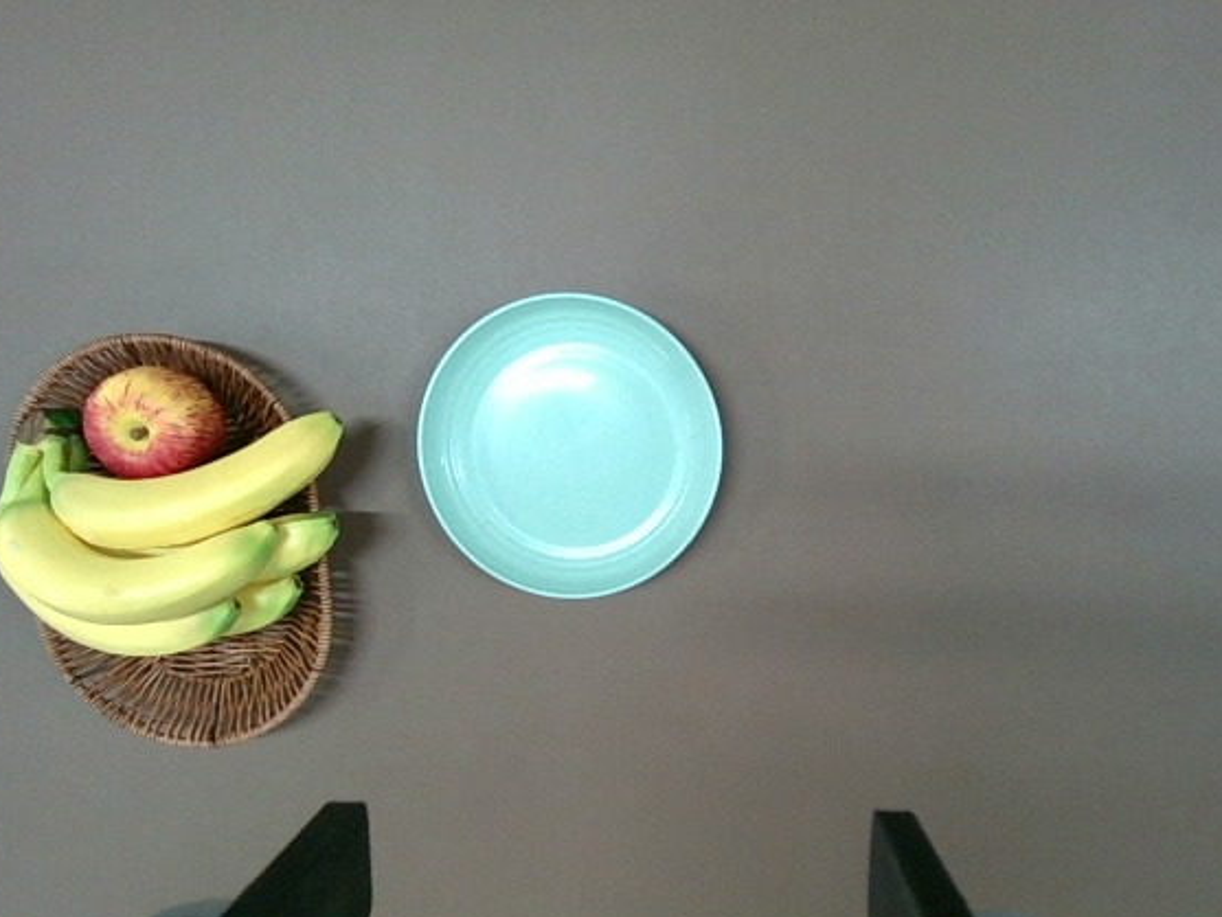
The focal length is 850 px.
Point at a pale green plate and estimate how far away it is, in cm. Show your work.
Location: (569, 446)
Edges: (417, 446), (722, 446)
Apparent span = 722 - 417 = 305 px
True span: about 19.9 cm
Depth = focal length * true span / apparent span = 850 * 19.9 / 305 = 55.5 cm
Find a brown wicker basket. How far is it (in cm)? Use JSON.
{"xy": [189, 692], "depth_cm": 59.9}
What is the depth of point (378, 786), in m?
0.62
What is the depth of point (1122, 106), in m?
0.53
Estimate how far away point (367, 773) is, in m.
0.62
